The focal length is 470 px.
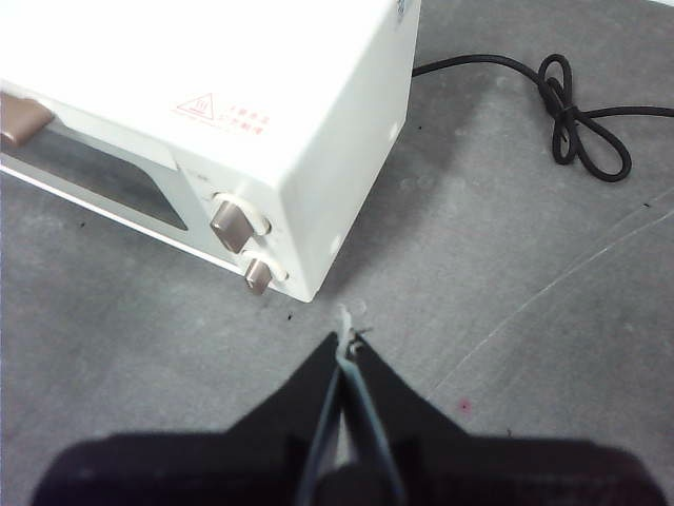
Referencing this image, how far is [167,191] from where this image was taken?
0.30 meters

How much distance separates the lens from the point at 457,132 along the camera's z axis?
484mm

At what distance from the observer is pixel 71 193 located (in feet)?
1.34

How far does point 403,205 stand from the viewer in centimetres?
44.9

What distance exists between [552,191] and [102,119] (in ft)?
1.25

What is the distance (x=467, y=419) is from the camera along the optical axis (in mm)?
367

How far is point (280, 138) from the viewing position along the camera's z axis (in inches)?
9.07

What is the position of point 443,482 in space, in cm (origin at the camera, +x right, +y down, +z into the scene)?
(1.1, 2.6, 5.3)

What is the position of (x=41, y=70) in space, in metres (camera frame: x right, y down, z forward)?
(-0.161, -0.096, 0.251)

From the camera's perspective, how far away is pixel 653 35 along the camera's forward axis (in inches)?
21.09

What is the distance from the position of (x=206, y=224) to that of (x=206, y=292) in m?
0.12

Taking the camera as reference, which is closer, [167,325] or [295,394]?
[295,394]

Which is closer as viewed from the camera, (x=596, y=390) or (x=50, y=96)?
(x=50, y=96)

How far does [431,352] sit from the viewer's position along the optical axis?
1.276ft

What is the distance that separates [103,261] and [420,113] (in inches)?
13.38

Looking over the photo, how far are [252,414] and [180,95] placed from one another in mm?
201

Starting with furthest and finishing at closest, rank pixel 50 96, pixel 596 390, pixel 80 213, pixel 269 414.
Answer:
1. pixel 80 213
2. pixel 596 390
3. pixel 50 96
4. pixel 269 414
